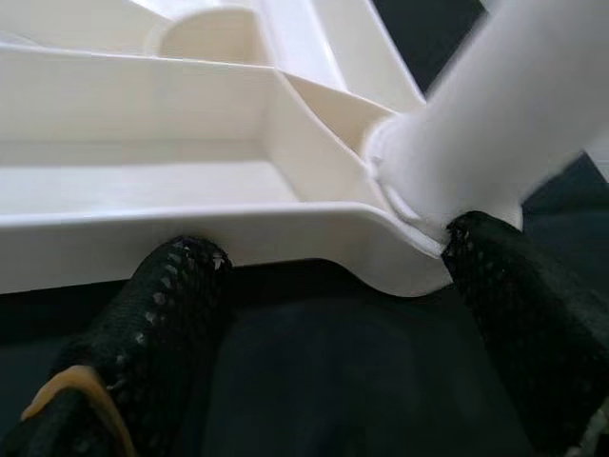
Along the camera's viewing axis, point x=383, y=298 is 12.4 cm out.
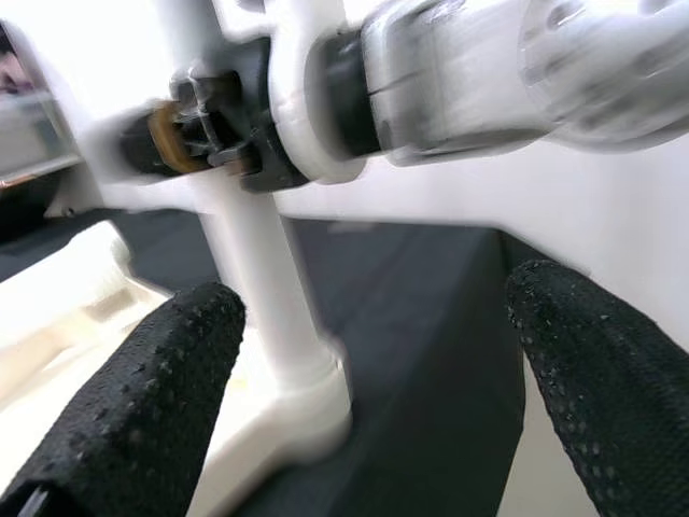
Along the camera's viewing axis, point x=665, y=451 is 6.0 cm out.
